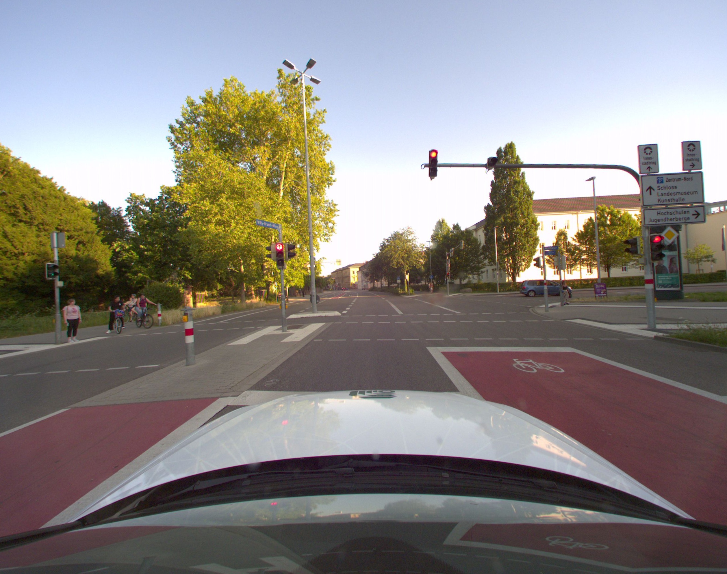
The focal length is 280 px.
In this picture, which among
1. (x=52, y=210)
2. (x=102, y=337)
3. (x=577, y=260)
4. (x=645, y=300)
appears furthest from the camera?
(x=577, y=260)

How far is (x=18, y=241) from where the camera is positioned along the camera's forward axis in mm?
24236

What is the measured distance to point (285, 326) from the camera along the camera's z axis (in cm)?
1205

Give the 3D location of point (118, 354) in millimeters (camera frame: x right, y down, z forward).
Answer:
(-6916, 1896, 8100)

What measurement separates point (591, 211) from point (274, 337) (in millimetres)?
62729

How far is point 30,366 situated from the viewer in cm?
730

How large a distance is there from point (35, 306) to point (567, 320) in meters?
42.0

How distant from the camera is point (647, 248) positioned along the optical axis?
17131 millimetres

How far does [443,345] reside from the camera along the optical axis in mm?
7151

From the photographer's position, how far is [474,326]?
10402 millimetres

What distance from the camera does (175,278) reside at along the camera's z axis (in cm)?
3596

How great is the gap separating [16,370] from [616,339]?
1547 cm

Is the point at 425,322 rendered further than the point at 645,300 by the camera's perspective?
No

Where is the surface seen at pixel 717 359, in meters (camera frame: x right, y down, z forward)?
(7.06, 1.43, 5.46)

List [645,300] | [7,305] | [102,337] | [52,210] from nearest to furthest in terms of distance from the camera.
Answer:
1. [102,337]
2. [645,300]
3. [7,305]
4. [52,210]

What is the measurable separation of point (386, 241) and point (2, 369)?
153ft

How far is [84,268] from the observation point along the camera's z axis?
27.5 m

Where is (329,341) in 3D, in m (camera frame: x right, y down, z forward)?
(-0.94, 1.50, 7.83)

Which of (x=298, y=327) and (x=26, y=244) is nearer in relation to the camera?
(x=298, y=327)

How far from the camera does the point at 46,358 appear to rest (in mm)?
8402

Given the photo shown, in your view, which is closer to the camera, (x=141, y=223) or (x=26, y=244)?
(x=26, y=244)

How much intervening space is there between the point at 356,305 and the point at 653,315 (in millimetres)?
17620

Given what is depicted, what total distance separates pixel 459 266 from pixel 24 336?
4396cm
